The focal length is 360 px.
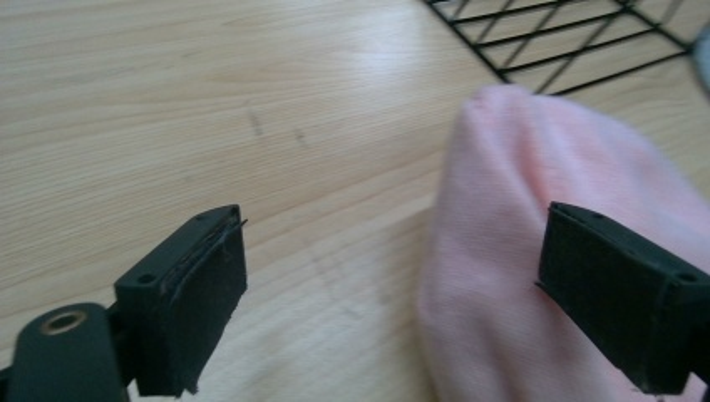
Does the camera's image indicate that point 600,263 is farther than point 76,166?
No

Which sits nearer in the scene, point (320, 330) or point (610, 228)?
point (610, 228)

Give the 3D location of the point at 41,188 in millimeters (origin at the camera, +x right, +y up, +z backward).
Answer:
(-153, 6, -175)

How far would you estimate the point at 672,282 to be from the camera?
0.061 metres

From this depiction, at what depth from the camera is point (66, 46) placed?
22.9 centimetres

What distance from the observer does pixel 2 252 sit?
157mm

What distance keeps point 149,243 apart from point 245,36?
162 millimetres

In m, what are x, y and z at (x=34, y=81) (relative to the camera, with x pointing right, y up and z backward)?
(-0.188, 0.070, -0.211)

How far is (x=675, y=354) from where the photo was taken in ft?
0.206

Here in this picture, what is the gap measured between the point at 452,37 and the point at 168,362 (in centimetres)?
28.8

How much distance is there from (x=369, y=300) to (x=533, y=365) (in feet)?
0.256

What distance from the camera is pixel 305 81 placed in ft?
0.774

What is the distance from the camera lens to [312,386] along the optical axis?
142 mm

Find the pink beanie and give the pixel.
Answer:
(536, 242)

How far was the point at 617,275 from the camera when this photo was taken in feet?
0.236

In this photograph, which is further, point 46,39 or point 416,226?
point 46,39

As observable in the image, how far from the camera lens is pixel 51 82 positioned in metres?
0.212

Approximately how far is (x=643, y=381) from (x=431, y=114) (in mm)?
188
